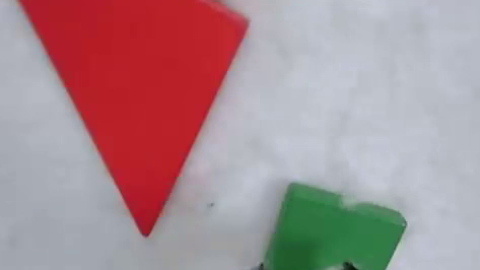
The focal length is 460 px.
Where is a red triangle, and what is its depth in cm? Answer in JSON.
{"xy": [130, 68], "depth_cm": 11.1}
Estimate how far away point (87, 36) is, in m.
0.108
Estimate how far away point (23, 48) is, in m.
0.120
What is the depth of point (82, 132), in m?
0.130
